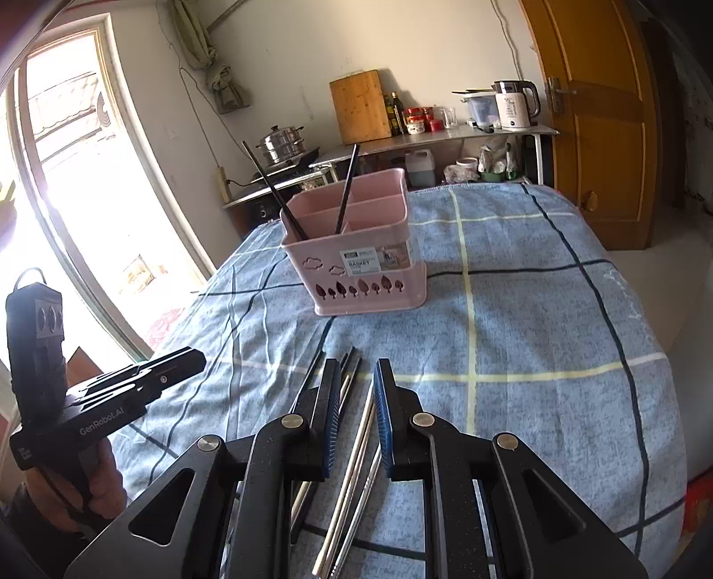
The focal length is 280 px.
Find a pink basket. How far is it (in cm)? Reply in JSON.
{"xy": [370, 268], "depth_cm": 29.5}
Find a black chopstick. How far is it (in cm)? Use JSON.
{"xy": [280, 201], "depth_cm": 30.7}
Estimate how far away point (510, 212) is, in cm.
40.5
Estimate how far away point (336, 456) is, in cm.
20.6
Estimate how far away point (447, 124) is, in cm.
119.9
